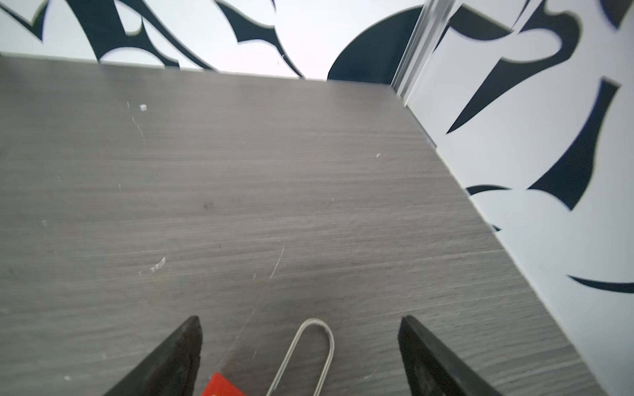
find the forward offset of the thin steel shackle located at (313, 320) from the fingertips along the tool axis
0.048 m
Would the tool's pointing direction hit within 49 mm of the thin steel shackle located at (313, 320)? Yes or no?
No
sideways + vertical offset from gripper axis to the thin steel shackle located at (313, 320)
0.010 m right; 0.062 m down
